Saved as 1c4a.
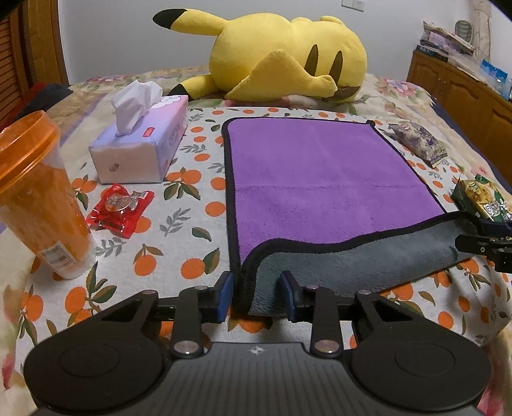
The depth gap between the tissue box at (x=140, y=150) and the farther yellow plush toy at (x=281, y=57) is 5.3 inches.
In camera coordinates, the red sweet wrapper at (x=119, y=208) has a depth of 8.3 inches.
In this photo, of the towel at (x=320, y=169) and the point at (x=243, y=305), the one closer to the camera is the point at (x=243, y=305).
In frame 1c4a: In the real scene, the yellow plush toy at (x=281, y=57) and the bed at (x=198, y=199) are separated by 12.5 inches, point to point.
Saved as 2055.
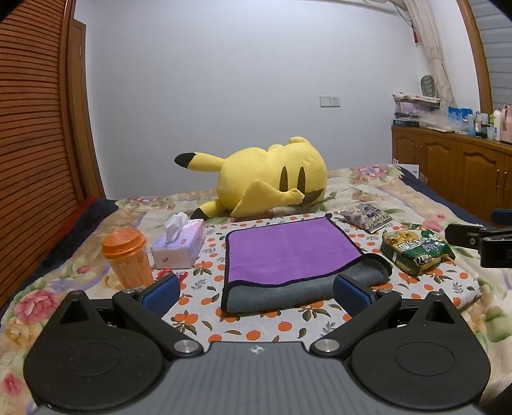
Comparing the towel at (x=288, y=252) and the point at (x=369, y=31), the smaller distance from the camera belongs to the towel at (x=288, y=252).
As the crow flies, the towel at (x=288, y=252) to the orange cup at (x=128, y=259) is 13.1 inches.
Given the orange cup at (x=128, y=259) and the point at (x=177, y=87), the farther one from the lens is the point at (x=177, y=87).
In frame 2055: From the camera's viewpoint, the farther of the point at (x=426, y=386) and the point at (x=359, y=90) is the point at (x=359, y=90).
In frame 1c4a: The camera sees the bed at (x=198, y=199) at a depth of 9.8 inches.
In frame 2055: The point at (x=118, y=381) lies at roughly 1.5 inches from the camera.
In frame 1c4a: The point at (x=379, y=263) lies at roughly 7.2 inches from the camera.
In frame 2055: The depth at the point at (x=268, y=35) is 57.1 inches.
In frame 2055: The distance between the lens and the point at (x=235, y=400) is 1.6 inches.
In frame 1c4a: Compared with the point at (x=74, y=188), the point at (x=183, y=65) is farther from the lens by 40.3 inches.
